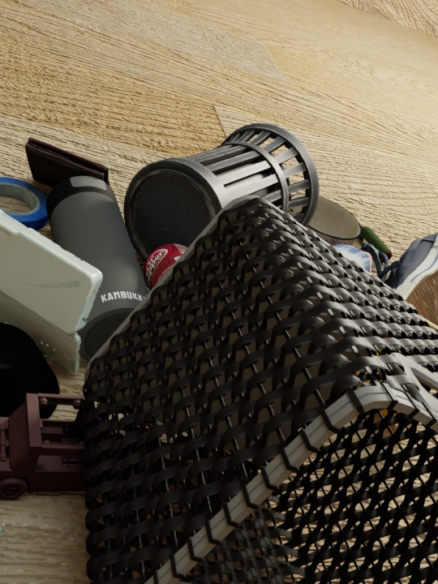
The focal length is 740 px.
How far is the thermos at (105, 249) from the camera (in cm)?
80.6
